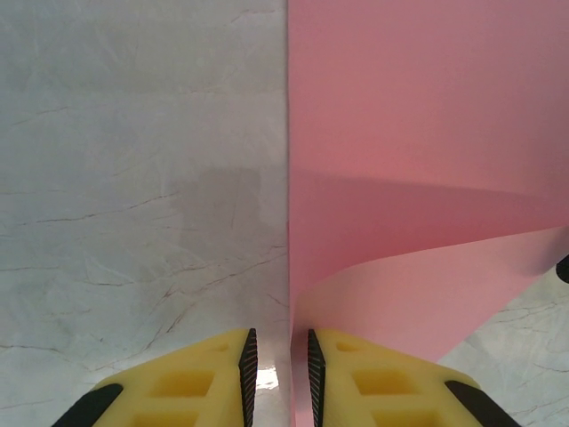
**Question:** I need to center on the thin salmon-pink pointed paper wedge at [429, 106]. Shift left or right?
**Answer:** right

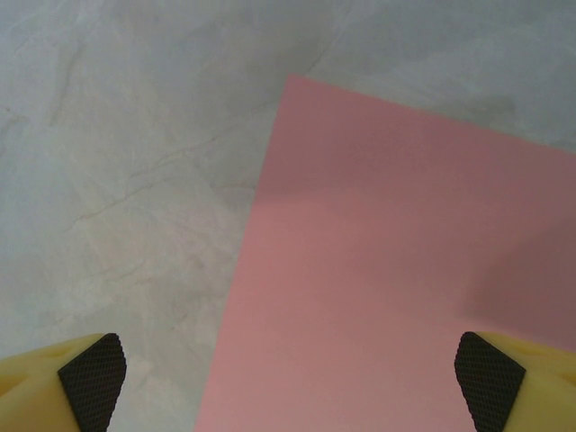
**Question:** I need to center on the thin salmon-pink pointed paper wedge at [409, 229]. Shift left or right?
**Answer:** right

